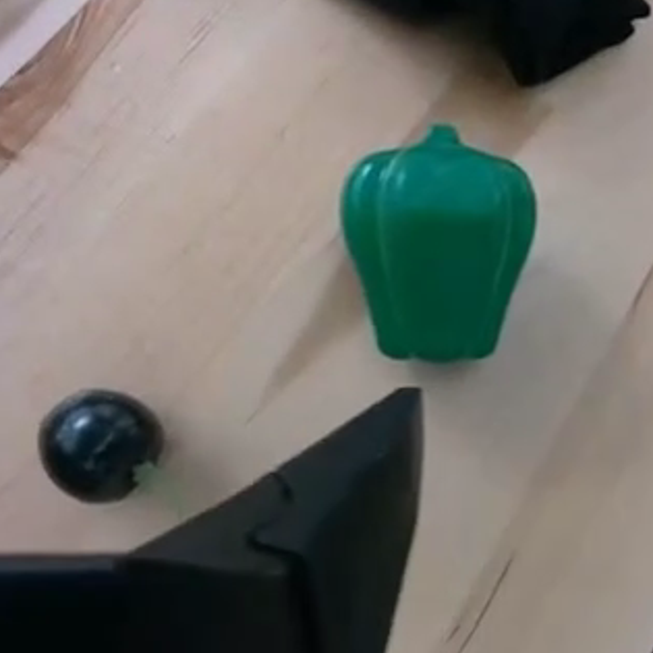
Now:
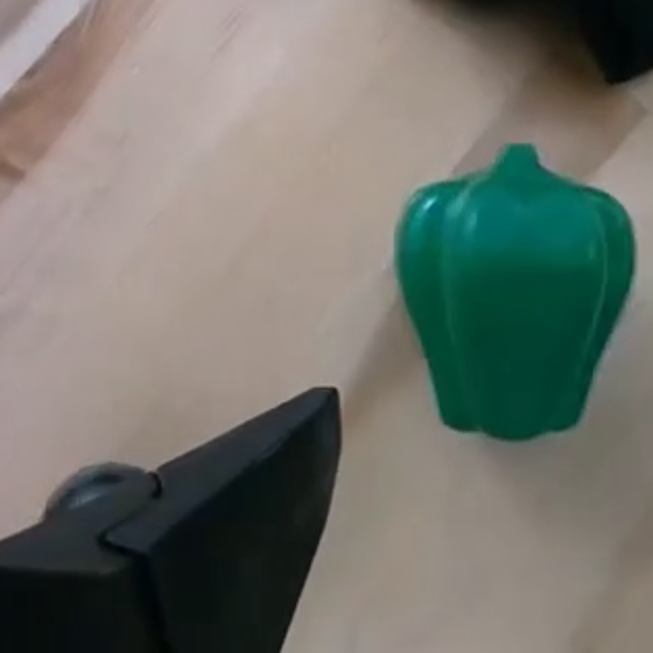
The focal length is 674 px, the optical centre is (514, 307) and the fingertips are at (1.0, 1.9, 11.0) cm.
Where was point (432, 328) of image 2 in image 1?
[371, 269]
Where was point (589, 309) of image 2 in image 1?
[498, 251]
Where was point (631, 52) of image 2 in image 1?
[534, 58]
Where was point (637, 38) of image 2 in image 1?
[538, 44]
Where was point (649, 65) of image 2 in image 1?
[552, 72]
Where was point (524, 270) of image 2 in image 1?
[443, 217]
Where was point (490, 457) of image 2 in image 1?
[423, 381]
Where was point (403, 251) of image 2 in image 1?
[346, 210]
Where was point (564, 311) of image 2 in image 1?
[477, 253]
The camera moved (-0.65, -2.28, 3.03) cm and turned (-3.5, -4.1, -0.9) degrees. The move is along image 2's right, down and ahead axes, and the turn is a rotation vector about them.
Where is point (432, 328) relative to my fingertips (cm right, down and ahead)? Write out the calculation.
Match in image 1: (371, 269)
Lens distortion: small
Corrected for the turn = (371, 269) rotated by (3.5, 4.1, 0.9) degrees = (421, 226)
Shift in y = 226 - 328 = -102 px
Pixels from centre = 226 - 307 = -81 px
Depth = (focal length · move down - pixels from centre · move ahead) / shift = (674 · (-2.28) - (-81) · 3.03) / (-102) = (-1536.72 - (-245.43)) / (-102) = -1291.29 / (-102) = 12.7 cm
Right of the camera = (x - centre x) · depth / focal length = (432 - 514) · 12.7 / 674 = -1.5 cm
Down from the camera = (y - centre y) · depth / focal length = (328 - 307) · 12.7 / 674 = 0.4 cm
From the fingertips = (right, down, depth) - fingertips = (-1.5, 0.4, 12.7) - (1.0, 1.9, 11.0) = (-2.5, -1.5, 1.7) cm
Between the fingers? no
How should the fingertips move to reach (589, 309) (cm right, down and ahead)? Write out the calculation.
Match in image 1: (498, 251)
Lens distortion: small
Corrected for the turn = (498, 251) rotated by (3.5, 4.1, 0.9) degrees = (548, 209)
Shift in y = 209 - 309 = -100 px
Pixels from centre = 209 - 307 = -98 px
Depth = (focal length · move down - pixels from centre · move ahead) / shift = (674 · (-2.28) - (-98) · 3.03) / (-100) = (-1536.72 - (-296.94)) / (-100) = -1239.78 / (-100) = 12.4 cm
Right of the camera = (x - centre x) · depth / focal length = (589 - 514) · 12.4 / 674 = 1.4 cm
Down from the camera = (y - centre y) · depth / focal length = (309 - 307) · 12.4 / 674 = 0.0 cm
From the fingertips = (right, down, depth) - fingertips = (1.4, 0.0, 12.4) - (1.0, 1.9, 11.0) = (0.4, -1.9, 1.4) cm
Between the fingers? no
